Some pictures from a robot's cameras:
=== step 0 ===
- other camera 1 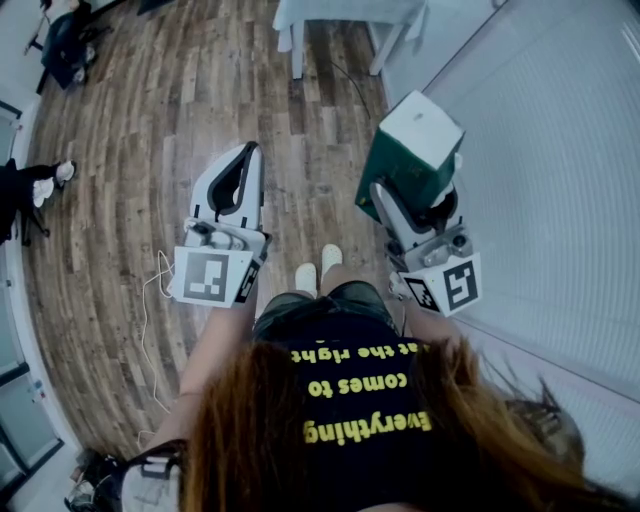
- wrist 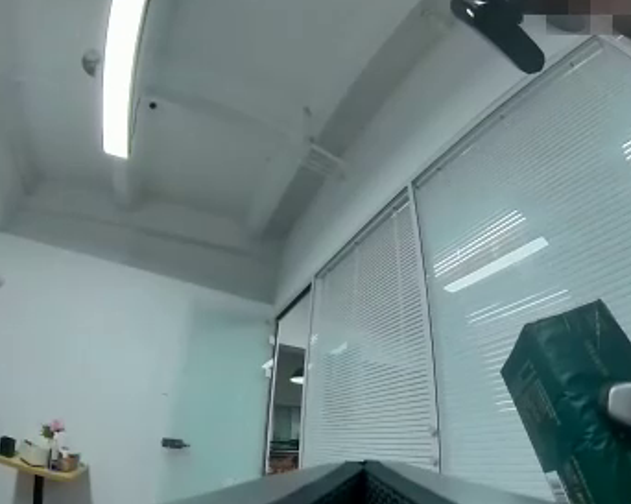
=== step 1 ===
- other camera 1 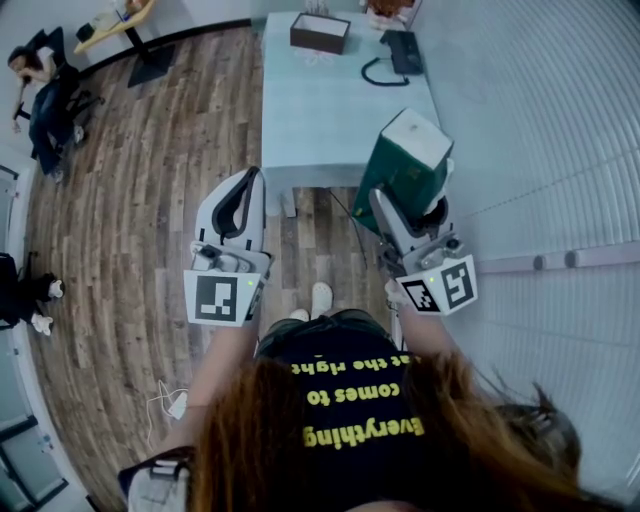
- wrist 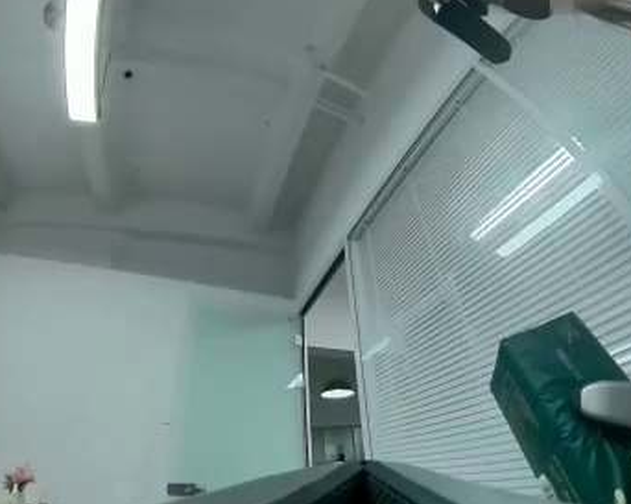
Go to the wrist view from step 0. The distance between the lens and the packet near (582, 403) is 0.104 m.
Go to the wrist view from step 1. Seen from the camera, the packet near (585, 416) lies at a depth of 0.101 m.
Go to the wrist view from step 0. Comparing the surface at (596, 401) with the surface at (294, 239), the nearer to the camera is the surface at (596, 401).
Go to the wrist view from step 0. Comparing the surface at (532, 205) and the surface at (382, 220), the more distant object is the surface at (382, 220).
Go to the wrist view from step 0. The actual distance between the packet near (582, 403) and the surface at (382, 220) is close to 1.556 m.
